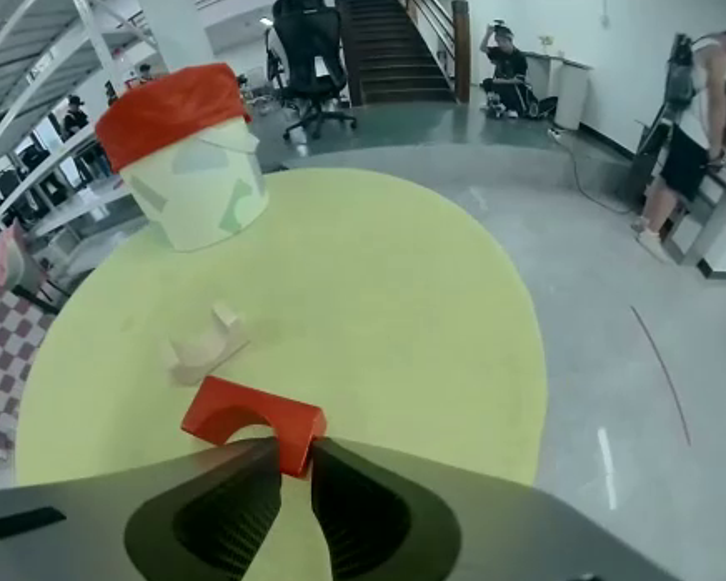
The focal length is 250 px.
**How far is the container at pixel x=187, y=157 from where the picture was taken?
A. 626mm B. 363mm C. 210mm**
C.

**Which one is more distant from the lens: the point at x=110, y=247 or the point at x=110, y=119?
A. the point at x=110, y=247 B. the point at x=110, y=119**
A.

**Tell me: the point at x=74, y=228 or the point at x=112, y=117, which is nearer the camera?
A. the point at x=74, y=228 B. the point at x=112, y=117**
B.

